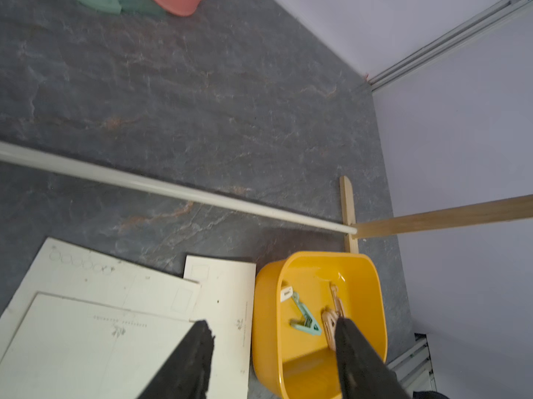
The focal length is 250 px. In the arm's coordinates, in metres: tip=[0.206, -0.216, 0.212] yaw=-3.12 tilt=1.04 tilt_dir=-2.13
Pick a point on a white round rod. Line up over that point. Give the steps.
White round rod: at (140, 180)
Where the gripper would land: (268, 334)
Error right in the image ≈ -0.009 m
Error up in the image ≈ 0.110 m
Image right, in the arm's axes = (cos(yaw), sin(yaw)) = (cos(-3.12), sin(-3.12)) = (-1.000, -0.022)
Image up, in the arm's axes = (-sin(yaw), cos(yaw)) = (0.022, -1.000)
Move = error right × image right + error up × image up = -0.009 × (-1.000, -0.022) + 0.110 × (0.022, -1.000) = (0.011, -0.110) m
New position = tip + move = (0.206, -0.216) + (0.011, -0.110) = (0.217, -0.326) m
Distance to move = √(0.011² + (-0.110)²) = 0.111 m
Lined up to begin with (within 0.02 m)? 0.111 ≥ 0.02, so no
